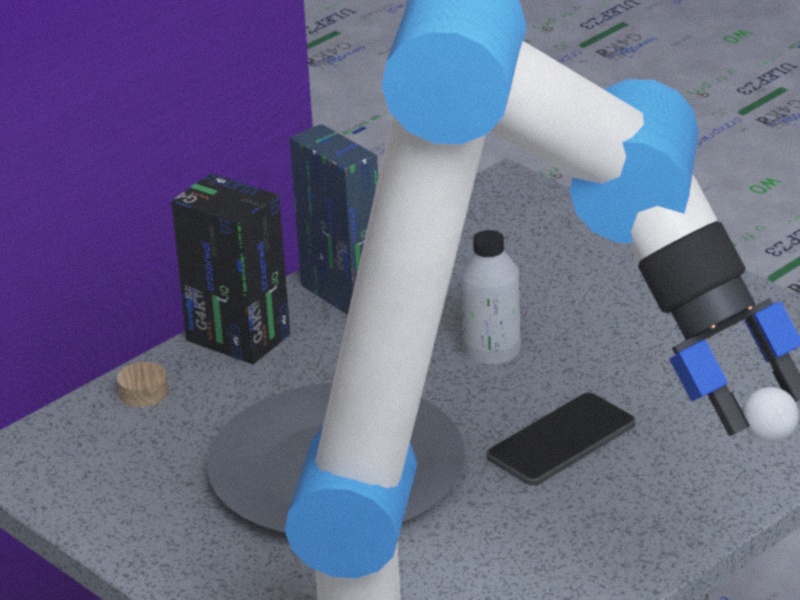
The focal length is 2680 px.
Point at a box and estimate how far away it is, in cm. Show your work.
Location: (231, 267)
Edges: (223, 177), (238, 359)
Size in pixels = sqrt((238 - 223)^2 + (359 - 177)^2) = 183 px
Real size: about 18.3 cm
Depth = focal length * real size / size in pixels = 2680 * 18.3 / 183 = 268.0 cm
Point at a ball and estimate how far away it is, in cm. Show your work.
Location: (770, 415)
Edges: (765, 388), (776, 442)
Size in pixels = sqrt((776 - 765)^2 + (442 - 388)^2) = 55 px
Real size: about 4.1 cm
Depth = focal length * real size / size in pixels = 2680 * 4.1 / 55 = 199.8 cm
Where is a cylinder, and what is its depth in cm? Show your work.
Location: (142, 384)
Edges: (118, 384), (166, 384)
Size in pixels = 166 - 118 = 48 px
Real size: about 4.7 cm
Depth = focal length * real size / size in pixels = 2680 * 4.7 / 48 = 262.4 cm
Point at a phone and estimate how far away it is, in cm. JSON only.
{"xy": [560, 438], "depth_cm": 251.6}
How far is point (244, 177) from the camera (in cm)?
319.4
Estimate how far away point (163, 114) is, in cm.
306.0
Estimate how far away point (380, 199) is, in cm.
195.9
